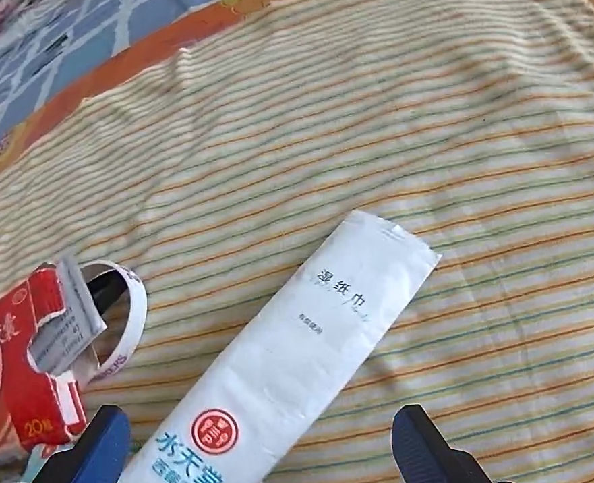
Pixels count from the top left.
- The surface at <535, 443> from the surface at <96, 286>, distance?
- Roughly 0.207 metres in a straight line.
- What is the depth value of the surface at <96, 286>?
- That's 0.194 metres.
- Estimate the distance that separates the surface at <125, 266> and the surface at <361, 13>.
- ~0.218 metres
- which is nearer, the surface at <36, 311> or the surface at <125, 266>
- The nearer one is the surface at <36, 311>.
- Which is the more faraway one, the surface at <535, 443> or the surface at <361, 13>?
- The surface at <361, 13> is further.
- Say the depth of the surface at <418, 187>.
- Looks like 0.172 metres.
- How far away from the viewer does the surface at <106, 316> sit?
- Depth: 0.185 metres.
